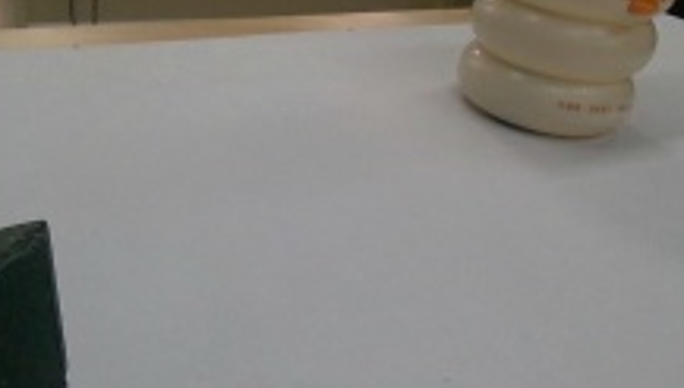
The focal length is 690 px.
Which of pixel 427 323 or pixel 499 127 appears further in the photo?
pixel 499 127

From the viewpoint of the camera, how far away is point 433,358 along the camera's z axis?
0.217 m

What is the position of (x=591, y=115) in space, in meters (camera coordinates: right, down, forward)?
(0.135, -0.042, 0.377)

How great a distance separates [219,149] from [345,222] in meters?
0.078

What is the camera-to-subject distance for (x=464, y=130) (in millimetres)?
383

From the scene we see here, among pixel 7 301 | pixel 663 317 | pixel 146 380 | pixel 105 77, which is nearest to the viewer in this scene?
pixel 7 301

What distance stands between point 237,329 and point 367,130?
6.89 inches

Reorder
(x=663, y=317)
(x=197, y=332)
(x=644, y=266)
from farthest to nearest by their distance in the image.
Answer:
(x=644, y=266), (x=663, y=317), (x=197, y=332)

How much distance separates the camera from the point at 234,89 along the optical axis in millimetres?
389

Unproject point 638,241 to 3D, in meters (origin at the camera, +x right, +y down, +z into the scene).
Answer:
(0.130, 0.021, 0.303)

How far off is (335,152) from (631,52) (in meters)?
0.166

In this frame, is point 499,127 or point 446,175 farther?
point 499,127

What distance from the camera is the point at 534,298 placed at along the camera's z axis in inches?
9.98

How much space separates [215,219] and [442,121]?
0.170 meters

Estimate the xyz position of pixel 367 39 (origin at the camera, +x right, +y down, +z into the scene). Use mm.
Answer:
(18, -112, 507)

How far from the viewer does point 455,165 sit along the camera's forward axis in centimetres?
34.2

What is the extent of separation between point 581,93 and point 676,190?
0.230 feet

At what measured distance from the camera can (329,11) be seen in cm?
190.7

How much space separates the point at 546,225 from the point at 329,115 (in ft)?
0.438

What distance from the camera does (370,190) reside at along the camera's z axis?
12.13 inches

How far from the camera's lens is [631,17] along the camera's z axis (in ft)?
1.157

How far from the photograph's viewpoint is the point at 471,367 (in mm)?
215

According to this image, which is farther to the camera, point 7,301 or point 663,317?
point 663,317
